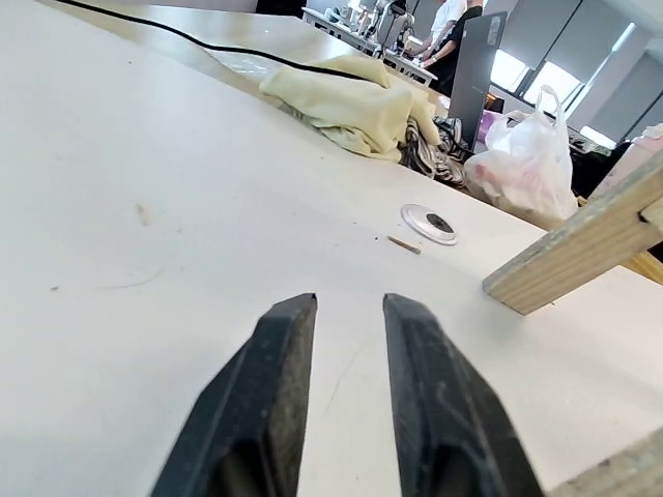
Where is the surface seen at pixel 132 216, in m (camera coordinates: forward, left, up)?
(0.158, 0.105, 0.028)

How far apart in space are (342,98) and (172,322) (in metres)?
0.30

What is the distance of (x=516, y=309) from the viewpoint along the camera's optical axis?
0.24 m

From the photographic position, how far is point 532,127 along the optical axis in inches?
17.53

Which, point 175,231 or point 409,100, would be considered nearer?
point 175,231

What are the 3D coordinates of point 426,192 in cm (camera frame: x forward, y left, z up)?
(36.4, -9.9, 9.3)

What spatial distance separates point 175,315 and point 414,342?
10.3 cm

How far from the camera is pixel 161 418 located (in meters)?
0.10

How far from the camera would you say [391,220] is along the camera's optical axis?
276 mm

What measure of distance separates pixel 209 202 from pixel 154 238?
46mm

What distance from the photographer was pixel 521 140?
448 mm

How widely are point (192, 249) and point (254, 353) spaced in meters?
0.11

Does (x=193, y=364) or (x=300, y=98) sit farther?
(x=300, y=98)

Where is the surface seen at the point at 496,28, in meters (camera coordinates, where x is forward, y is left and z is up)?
(0.543, -0.270, 0.423)

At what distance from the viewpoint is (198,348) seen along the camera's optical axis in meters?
0.12

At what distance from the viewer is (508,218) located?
40.8 cm

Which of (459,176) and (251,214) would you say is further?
(459,176)

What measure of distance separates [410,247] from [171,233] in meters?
0.17

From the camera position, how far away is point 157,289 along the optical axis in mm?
134

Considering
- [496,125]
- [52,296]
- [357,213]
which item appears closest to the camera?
[52,296]

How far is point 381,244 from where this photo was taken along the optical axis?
0.24m

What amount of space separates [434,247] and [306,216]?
11.8 centimetres

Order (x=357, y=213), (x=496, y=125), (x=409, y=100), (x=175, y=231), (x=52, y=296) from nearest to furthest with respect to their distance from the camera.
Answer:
1. (x=52, y=296)
2. (x=175, y=231)
3. (x=357, y=213)
4. (x=409, y=100)
5. (x=496, y=125)
